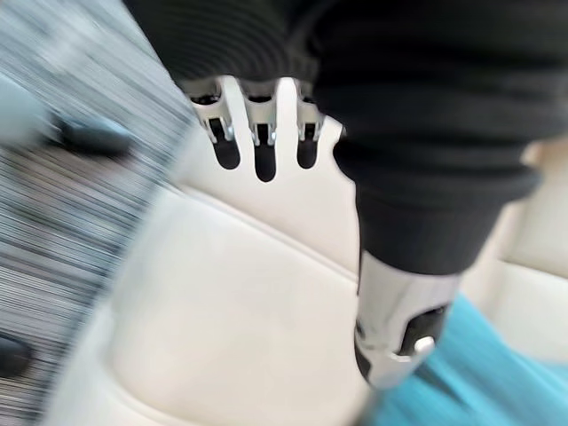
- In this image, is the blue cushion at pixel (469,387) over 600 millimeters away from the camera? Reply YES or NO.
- NO
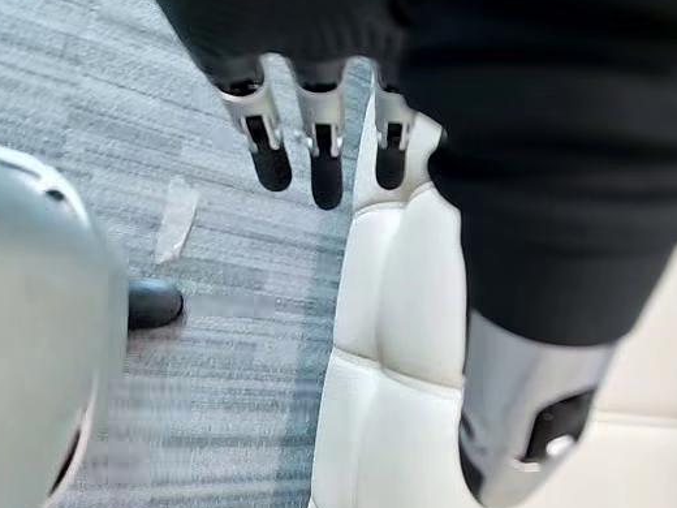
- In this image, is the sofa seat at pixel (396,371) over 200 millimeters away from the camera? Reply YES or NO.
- YES
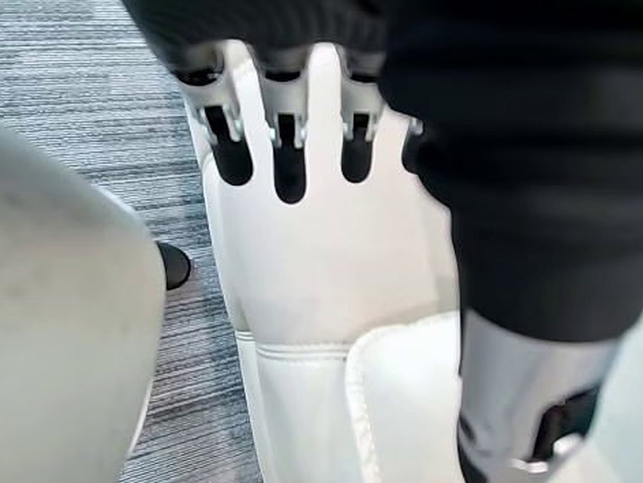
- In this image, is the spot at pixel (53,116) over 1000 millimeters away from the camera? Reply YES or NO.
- NO
